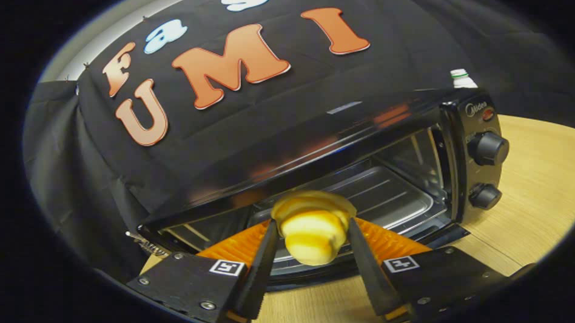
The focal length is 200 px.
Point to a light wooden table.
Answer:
(542, 193)

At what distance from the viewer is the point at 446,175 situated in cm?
13.1

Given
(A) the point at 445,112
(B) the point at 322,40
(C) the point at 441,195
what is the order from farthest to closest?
(B) the point at 322,40, (C) the point at 441,195, (A) the point at 445,112

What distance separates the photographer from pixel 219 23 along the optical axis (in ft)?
1.536

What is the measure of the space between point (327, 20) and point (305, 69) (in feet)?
0.752

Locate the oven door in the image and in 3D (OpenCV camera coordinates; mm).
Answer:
[306, 279], at (16, 158, 186)

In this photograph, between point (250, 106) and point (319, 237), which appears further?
point (250, 106)

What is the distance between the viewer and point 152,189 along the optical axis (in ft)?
2.416

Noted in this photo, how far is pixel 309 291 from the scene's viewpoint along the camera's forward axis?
180 mm

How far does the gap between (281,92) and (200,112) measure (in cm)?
28.5

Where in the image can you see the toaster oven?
(342, 169)

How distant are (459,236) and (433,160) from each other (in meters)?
0.113

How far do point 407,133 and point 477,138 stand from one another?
70 mm

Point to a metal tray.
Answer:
(379, 200)

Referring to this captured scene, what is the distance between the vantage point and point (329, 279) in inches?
7.11

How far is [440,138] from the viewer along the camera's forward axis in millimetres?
121

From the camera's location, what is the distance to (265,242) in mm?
115

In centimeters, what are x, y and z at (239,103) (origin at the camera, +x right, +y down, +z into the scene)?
(-15.9, -20.7, 58.8)

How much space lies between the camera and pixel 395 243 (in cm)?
9.6

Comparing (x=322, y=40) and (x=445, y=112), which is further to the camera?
(x=322, y=40)

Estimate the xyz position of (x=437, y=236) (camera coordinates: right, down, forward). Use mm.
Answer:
(158, 100, 149)
